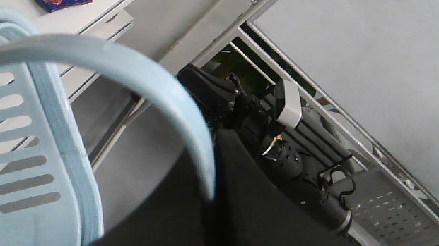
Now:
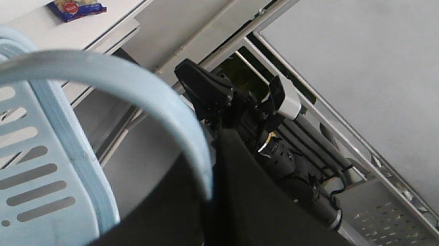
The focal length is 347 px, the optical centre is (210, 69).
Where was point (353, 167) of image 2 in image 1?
[353, 157]
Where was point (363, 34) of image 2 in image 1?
[357, 21]
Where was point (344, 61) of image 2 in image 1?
[340, 49]
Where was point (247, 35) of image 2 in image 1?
[240, 25]
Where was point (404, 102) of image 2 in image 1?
[402, 89]
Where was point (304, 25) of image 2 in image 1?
[298, 13]
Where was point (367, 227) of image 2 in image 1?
[369, 217]
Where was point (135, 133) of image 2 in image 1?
[133, 129]
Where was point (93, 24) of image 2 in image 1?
[80, 14]
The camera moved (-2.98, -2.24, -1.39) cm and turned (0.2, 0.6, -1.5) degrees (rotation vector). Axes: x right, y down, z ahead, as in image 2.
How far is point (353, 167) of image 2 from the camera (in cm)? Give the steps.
Match in image 1: (353, 157)
Lens distortion: small
Corrected for the turn = (353, 157) rotated by (-0.2, -0.6, 1.5) degrees = (347, 162)
Parallax in x = 347 − 353 = -6 px, too small to triangulate
Estimated depth ≈ 121.3 cm
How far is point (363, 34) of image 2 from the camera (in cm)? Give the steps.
Match in image 1: (357, 21)
Lens distortion: small
Corrected for the turn = (357, 21) rotated by (-0.2, -0.6, 1.5) degrees = (354, 26)
Parallax in x = 354 − 363 = -9 px, too small to triangulate
Estimated depth ≈ 99.4 cm
